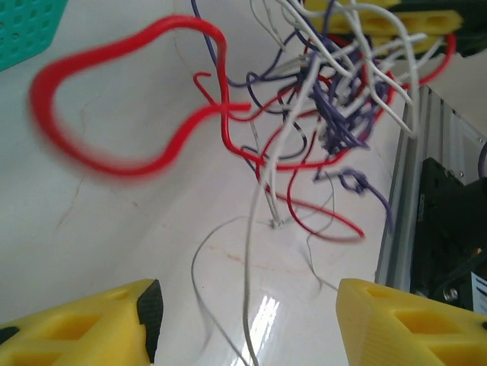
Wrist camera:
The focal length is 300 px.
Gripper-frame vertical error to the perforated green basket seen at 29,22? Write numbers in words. Eight centimetres up.
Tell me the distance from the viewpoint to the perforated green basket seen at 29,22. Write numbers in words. Seventeen centimetres.
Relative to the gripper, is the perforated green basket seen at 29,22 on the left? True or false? True.
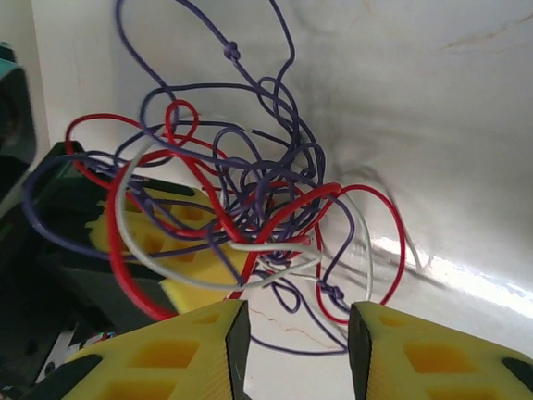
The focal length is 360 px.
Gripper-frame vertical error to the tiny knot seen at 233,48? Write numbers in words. Five centimetres up.
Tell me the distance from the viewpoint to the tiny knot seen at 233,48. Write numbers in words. Nineteen centimetres.
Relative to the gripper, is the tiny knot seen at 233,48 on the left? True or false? True.
